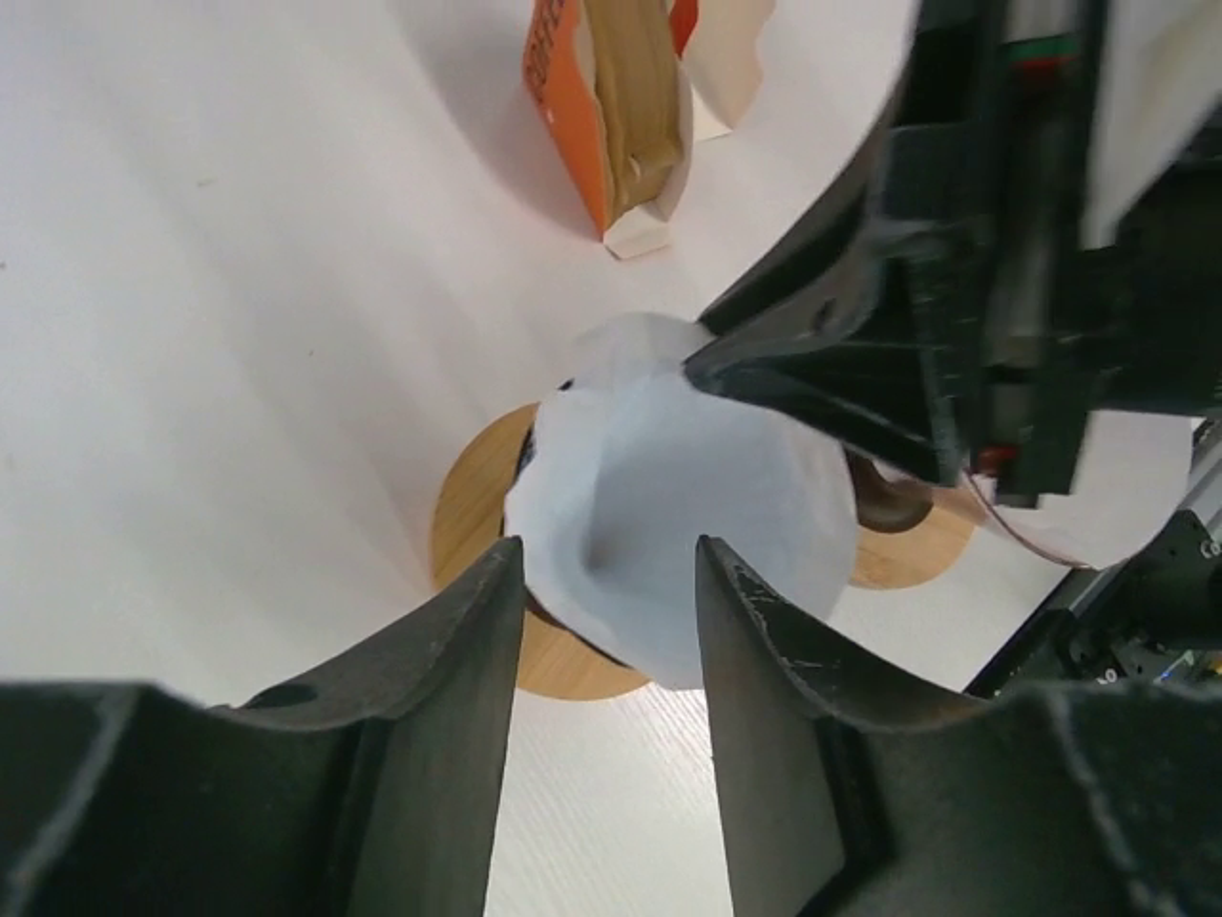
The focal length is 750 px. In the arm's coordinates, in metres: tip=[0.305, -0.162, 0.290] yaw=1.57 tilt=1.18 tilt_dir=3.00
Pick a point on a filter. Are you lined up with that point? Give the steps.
Filter: pixel (678, 505)
Going straight down, the gripper lands at: (451, 631)
Error right in the image ≈ 0.053 m
Error up in the image ≈ 0.033 m
Image right, in the arm's axes = (cos(yaw), sin(yaw)) = (cos(1.57), sin(1.57)) = (0.001, 1.000)
Image up, in the arm's axes = (-sin(yaw), cos(yaw)) = (-1.000, 0.001)
Move = error right · image right + error up · image up = 0.053 · (0.001, 1.000) + 0.033 · (-1.000, 0.001) = (-0.033, 0.053) m
New position = tip + move = (0.305, -0.162) + (-0.033, 0.053) = (0.272, -0.109) m
Length of the move = √((-0.033)² + 0.053²) = 0.062 m
Lined up (within 0.02 m)? 0.062 ≥ 0.02, so no
